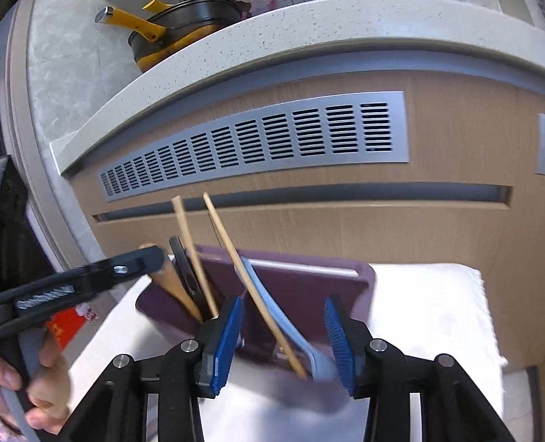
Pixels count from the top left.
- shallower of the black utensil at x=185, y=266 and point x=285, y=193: The black utensil at x=185, y=266
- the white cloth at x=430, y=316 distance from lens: 19.4 cm
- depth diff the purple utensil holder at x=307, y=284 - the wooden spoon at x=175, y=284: -3.7 cm
